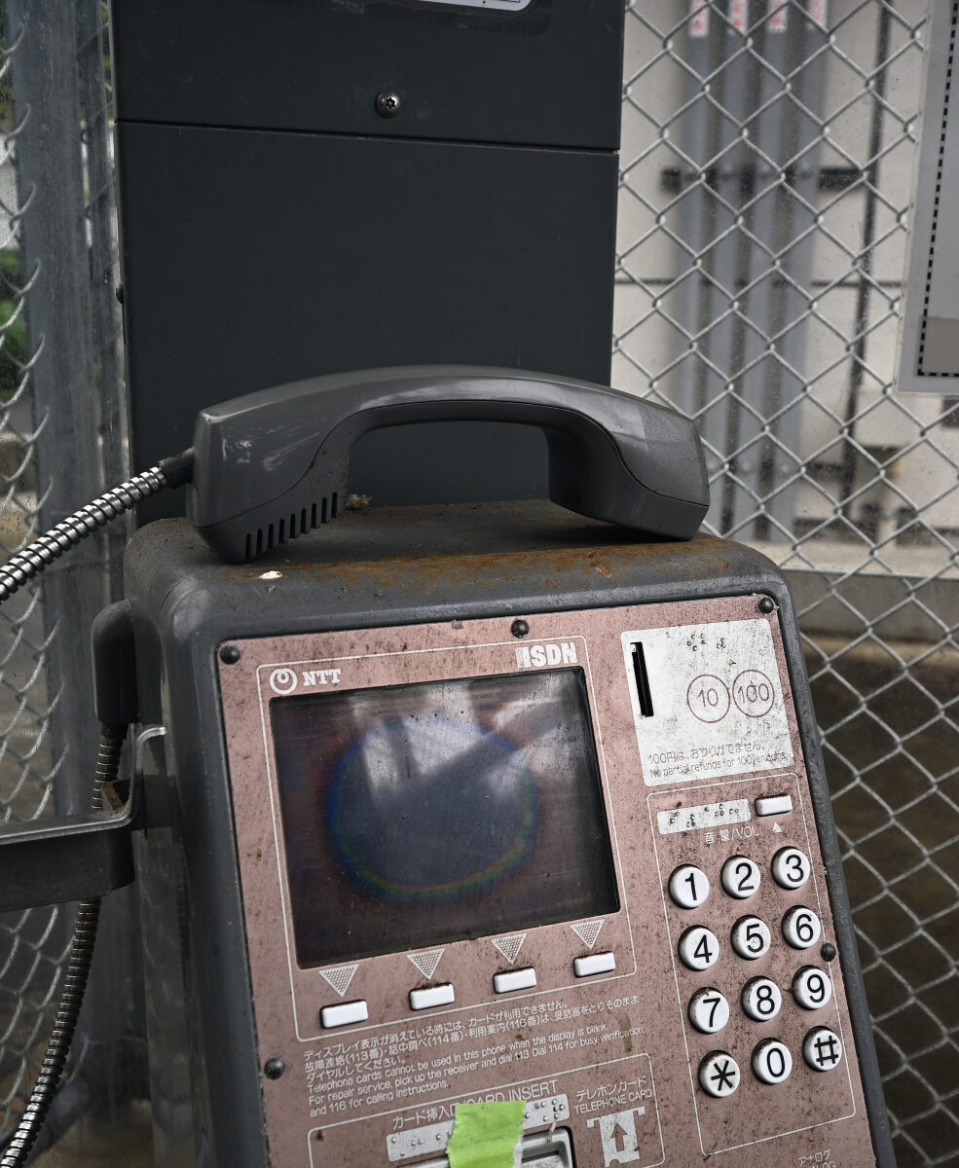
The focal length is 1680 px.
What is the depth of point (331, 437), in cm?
66.7
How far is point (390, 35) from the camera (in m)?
0.765
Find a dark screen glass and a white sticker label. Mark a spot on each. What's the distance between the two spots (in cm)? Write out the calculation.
Dark screen glass: at (440, 812), depth ≈ 63.4 cm
White sticker label: at (707, 701), depth ≈ 66.9 cm
Difference in the image plane ≈ 11.2 cm
Depth difference = 66.9 - 63.4 = 3.5 cm
Straight-line distance = √(difference in the image plane² + depth difference²) = √(11.2² + 3.5²) = 11.7 cm
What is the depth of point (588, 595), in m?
0.662
